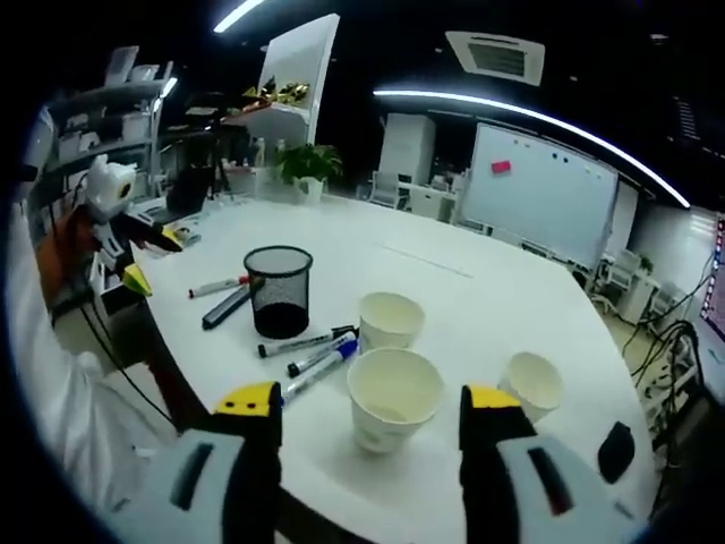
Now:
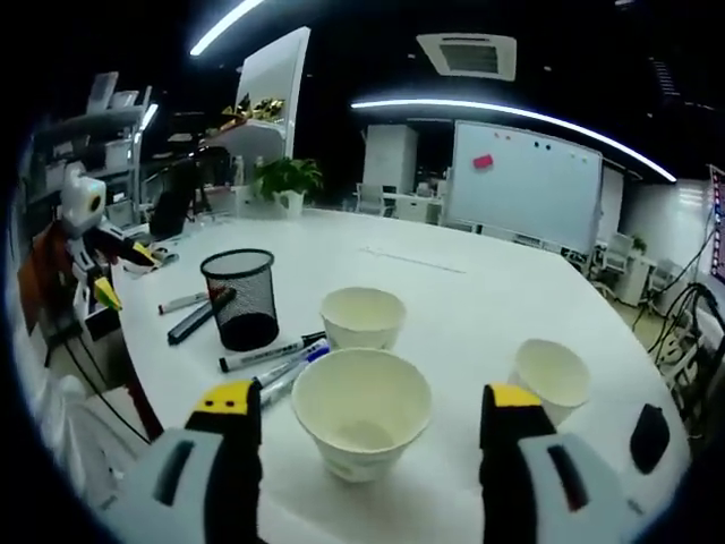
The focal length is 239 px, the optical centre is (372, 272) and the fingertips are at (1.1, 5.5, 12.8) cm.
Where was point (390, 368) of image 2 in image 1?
[413, 364]
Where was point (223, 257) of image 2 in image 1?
[262, 252]
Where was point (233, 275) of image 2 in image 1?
[277, 275]
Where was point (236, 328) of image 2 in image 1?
[269, 315]
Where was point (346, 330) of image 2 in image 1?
[378, 330]
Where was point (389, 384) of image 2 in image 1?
[411, 376]
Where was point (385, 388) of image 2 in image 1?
[407, 379]
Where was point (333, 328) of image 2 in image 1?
[367, 327]
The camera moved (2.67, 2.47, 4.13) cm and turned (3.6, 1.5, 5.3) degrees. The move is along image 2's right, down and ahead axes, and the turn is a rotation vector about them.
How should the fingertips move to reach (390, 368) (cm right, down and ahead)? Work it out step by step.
Same point in image 1: (413, 364)
Lens distortion: too large to triangulate
Depth by eye ≈ 14.2 cm
Right of the camera ≈ 1.1 cm
Down from the camera ≈ 6.1 cm
From the fingertips = (right, down, depth) − fingertips = (1.1, 6.1, 14.2) − (1.1, 5.5, 12.8) = (0.0, 0.6, 1.4) cm
If I closed now, would that point be between the fingertips? maybe
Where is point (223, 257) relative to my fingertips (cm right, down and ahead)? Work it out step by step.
Same point in image 1: (262, 252)
Lens distortion: too large to triangulate
Depth by eye ≈ 25.6 cm
Right of the camera ≈ -18.5 cm
Down from the camera ≈ -1.8 cm
From the fingertips = (right, down, depth) − fingertips = (-18.5, -1.8, 25.6) − (1.1, 5.5, 12.8) = (-19.6, -7.3, 12.8) cm
If I closed now, would that point be between the fingertips? no
